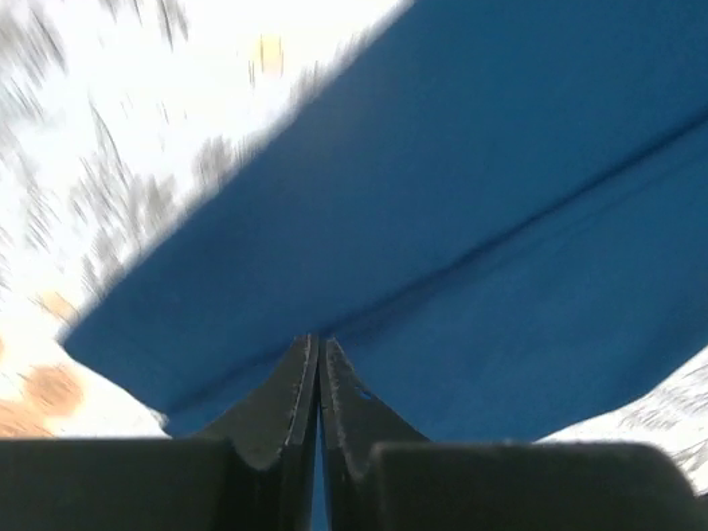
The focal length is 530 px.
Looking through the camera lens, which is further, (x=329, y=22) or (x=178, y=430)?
(x=178, y=430)

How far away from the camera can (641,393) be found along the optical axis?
247 millimetres

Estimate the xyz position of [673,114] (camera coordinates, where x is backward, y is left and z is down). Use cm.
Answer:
(-19.2, -11.2, -5.3)

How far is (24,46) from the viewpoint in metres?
0.181

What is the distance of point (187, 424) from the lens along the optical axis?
24.8 centimetres

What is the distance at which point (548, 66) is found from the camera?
0.608 feet

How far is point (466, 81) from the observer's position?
0.187m

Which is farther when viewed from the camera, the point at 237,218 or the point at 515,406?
the point at 515,406

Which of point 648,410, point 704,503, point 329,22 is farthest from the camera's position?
point 704,503

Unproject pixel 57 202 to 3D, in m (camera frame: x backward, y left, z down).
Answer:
(-0.205, 0.119, -0.025)

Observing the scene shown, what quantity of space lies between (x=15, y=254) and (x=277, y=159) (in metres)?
0.121

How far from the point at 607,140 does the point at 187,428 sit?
219 millimetres

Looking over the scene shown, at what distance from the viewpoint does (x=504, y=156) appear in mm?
199

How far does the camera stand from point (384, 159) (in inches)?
7.80

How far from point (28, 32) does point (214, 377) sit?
154 mm

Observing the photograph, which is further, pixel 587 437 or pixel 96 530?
pixel 587 437

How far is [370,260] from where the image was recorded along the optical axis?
0.215 m

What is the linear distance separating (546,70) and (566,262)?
76mm

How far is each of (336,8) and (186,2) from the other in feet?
0.168

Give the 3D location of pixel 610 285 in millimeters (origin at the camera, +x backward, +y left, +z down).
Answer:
(-222, -105, 8)

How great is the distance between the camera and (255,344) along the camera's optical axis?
9.09 inches

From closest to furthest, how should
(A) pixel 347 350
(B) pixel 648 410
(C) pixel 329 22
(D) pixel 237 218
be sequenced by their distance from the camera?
(C) pixel 329 22 → (D) pixel 237 218 → (A) pixel 347 350 → (B) pixel 648 410

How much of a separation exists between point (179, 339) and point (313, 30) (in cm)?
13.7
